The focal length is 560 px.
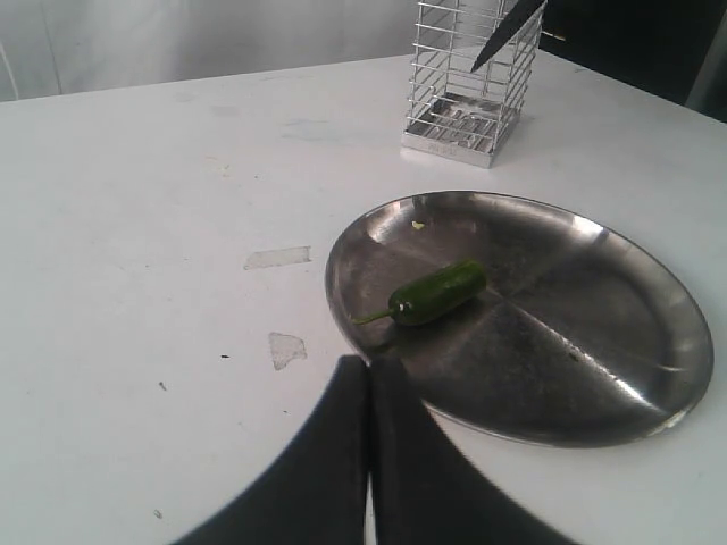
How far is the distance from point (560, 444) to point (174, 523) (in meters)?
0.189

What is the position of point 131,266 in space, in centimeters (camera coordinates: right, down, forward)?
(-16.2, 1.4, 39.5)

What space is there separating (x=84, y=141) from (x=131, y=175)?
92 millimetres

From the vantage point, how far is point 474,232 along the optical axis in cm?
46.0

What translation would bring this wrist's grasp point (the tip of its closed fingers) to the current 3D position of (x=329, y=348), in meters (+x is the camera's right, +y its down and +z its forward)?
(-0.021, 0.030, 0.223)

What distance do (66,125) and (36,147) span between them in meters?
0.056

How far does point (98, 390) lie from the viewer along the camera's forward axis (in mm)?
304

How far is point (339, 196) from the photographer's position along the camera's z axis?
1.641 feet

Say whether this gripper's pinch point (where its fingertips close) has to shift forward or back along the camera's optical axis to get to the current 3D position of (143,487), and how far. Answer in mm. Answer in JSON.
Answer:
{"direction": "forward", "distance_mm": 141}

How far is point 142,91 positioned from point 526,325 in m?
0.542

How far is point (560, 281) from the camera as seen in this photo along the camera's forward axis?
0.415 metres

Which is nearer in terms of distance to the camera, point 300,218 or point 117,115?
point 300,218

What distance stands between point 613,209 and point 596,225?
0.089 m

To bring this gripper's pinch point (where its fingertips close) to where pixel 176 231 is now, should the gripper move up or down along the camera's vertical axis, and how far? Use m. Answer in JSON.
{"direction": "up", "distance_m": 0.044}

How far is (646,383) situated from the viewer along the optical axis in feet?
1.100

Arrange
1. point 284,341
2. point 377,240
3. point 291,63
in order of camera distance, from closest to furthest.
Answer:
point 284,341 → point 377,240 → point 291,63

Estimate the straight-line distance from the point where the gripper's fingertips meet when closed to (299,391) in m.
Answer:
0.203

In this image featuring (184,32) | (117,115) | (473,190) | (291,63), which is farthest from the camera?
(291,63)

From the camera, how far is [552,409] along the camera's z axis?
0.315 meters

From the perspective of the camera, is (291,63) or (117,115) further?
(291,63)

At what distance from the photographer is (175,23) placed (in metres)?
0.730

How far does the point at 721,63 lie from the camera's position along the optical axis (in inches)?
79.96

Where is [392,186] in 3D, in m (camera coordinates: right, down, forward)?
(0.029, -0.057, 0.526)

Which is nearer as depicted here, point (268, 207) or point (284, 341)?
point (284, 341)

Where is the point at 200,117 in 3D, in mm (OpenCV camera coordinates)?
(-181, -145, 628)

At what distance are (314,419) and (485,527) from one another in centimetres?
3.5

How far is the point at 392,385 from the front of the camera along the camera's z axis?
3.96 inches
